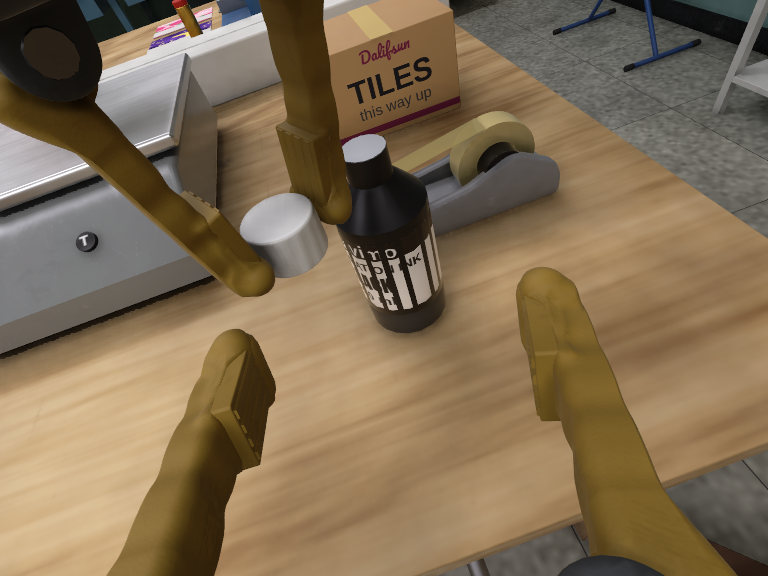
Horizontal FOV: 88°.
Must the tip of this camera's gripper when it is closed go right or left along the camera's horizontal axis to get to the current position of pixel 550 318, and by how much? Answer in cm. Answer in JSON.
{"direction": "right", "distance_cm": 4.2}

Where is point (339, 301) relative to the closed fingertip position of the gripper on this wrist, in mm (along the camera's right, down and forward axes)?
(-37, -6, 185)

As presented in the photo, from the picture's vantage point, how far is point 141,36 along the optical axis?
107.2cm

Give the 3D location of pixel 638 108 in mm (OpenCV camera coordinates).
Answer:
(1100, -776, 1719)

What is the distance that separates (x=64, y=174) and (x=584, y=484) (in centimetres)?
43.8

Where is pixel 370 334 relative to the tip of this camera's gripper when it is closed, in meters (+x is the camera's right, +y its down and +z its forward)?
(-0.011, 0.018, 0.158)

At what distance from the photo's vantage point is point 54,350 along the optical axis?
1.183ft

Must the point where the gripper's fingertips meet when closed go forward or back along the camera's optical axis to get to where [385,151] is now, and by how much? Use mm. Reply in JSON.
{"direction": "forward", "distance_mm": 62}

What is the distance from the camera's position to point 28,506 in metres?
0.268

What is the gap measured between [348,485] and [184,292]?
0.243 metres

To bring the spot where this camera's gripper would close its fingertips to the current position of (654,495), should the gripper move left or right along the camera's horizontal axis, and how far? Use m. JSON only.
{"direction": "right", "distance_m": 0.039}

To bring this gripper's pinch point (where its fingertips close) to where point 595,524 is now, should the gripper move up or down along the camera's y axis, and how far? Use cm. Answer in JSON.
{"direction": "down", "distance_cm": 1.9}

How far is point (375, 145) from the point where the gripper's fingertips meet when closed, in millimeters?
109

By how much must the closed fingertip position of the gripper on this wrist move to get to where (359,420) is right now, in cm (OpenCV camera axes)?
(-1.7, 6.8, 11.8)

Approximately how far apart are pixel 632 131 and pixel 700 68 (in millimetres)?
565

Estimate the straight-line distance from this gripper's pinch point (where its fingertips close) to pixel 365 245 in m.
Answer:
0.092

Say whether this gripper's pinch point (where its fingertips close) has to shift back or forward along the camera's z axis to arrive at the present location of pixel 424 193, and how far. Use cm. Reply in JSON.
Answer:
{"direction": "forward", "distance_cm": 8.5}

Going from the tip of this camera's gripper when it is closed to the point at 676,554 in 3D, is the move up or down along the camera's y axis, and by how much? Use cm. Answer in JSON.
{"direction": "down", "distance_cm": 1.8}

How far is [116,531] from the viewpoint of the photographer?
244 mm

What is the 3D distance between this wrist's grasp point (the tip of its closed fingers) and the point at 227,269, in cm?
6.1
